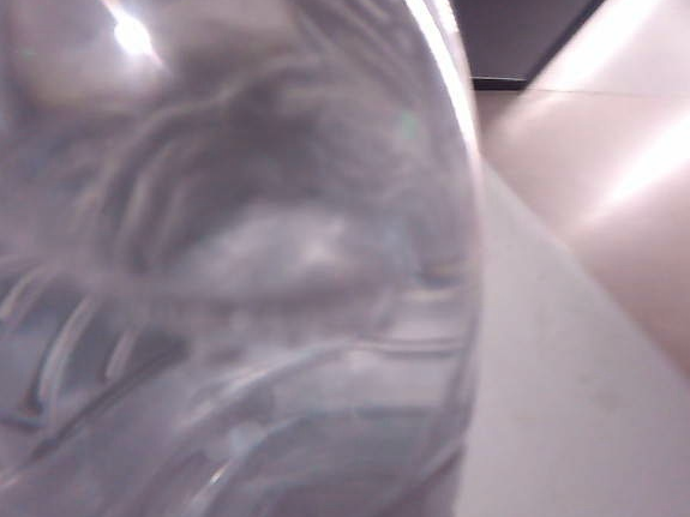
Compared with the surface at (625, 130), is the surface at (475, 40) closer to the camera? Return a boolean.
Answer:
True
What's the camera's distance to the surface at (460, 410)?
Answer:
25.8 centimetres.
Can you tell how far the surface at (610, 397) is from the camera?
Answer:
31.7 centimetres.
The surface at (406, 458) closer than 50 centimetres to the lens? Return a boolean.
Answer:
True
